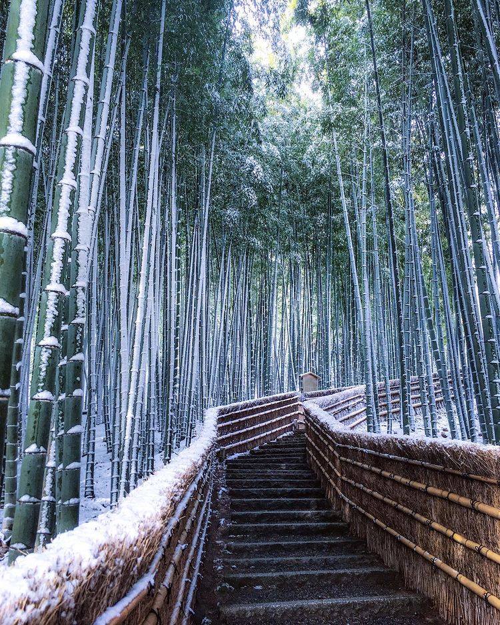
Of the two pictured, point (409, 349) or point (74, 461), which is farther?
point (409, 349)

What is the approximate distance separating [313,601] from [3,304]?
76.2 inches

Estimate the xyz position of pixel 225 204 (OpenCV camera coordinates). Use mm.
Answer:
(-353, -1568, 6891)

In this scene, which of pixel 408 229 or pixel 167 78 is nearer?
pixel 167 78

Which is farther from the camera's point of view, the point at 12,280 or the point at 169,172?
the point at 169,172

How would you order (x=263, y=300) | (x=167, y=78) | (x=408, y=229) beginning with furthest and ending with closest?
1. (x=263, y=300)
2. (x=408, y=229)
3. (x=167, y=78)

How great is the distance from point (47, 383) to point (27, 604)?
0.64 metres

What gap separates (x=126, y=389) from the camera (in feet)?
9.41

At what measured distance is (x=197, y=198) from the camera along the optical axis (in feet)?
18.9

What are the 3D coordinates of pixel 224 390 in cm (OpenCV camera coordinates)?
(-43, 131, 799)

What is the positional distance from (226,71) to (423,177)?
10.2 feet

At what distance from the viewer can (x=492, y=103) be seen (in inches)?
174

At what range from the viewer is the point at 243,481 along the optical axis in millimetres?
4160

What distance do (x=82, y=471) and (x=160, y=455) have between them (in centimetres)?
81

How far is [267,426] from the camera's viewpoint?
6.75 metres

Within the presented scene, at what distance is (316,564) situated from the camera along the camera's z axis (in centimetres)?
263

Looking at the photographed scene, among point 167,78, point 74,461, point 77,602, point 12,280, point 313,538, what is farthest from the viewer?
point 167,78

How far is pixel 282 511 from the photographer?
3451mm

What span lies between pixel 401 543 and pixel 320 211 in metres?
7.34

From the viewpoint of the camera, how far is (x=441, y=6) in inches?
174

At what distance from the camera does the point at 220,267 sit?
7312mm

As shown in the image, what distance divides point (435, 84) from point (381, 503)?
2.74 m

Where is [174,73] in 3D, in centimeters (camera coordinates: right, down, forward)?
(-63, -199, 394)
